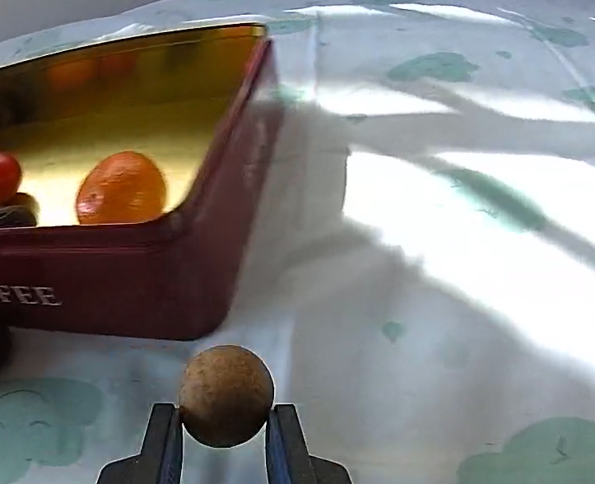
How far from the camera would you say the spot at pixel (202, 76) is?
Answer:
11.3 inches
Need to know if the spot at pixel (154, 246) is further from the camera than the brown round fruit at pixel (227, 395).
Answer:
Yes
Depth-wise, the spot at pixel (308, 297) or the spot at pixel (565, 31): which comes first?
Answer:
The spot at pixel (308, 297)
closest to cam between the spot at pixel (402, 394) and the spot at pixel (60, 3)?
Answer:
The spot at pixel (402, 394)
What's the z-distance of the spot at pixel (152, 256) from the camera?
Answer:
5.7 inches
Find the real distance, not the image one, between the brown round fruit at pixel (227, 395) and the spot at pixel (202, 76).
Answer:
8.9 inches
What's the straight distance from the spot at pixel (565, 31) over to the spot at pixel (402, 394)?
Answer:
14.9 inches
